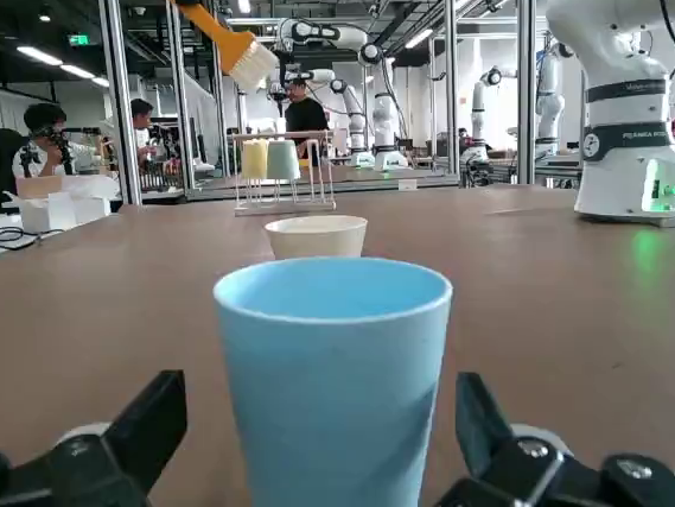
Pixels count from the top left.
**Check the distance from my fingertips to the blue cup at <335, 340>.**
0.045 m

